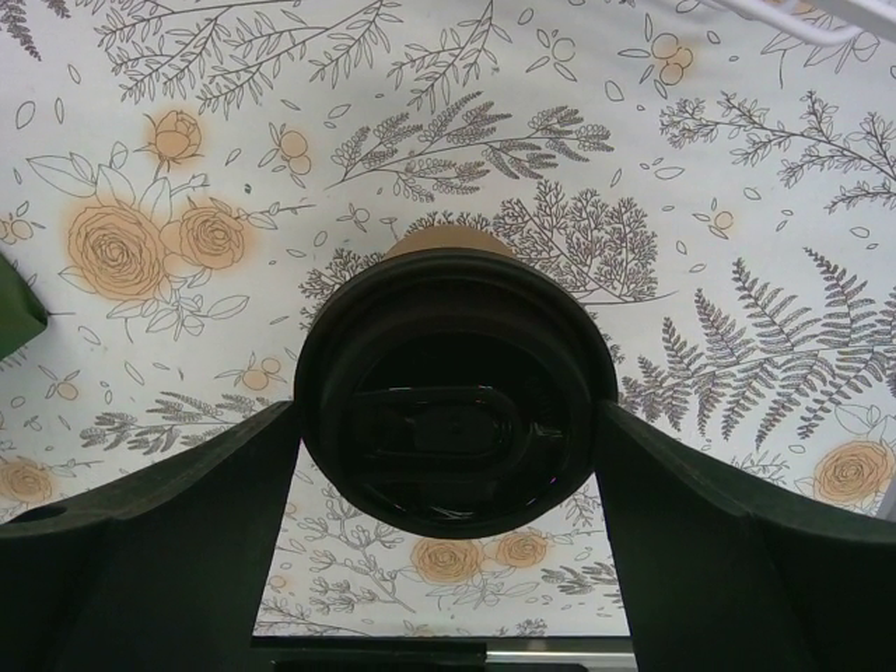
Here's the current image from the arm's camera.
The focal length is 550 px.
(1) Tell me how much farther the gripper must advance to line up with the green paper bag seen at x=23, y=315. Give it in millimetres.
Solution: Ignoring sideways offset, the green paper bag seen at x=23, y=315 is ahead of the fingertips along the gripper's pointing direction by 69 millimetres.
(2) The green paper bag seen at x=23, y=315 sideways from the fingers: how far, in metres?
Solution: The arm's lateral step to align the jaws with the green paper bag seen at x=23, y=315 is 0.173 metres to the left.
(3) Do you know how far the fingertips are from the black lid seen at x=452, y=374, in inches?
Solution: The separation between the fingertips and the black lid seen at x=452, y=374 measures 0.5 inches.
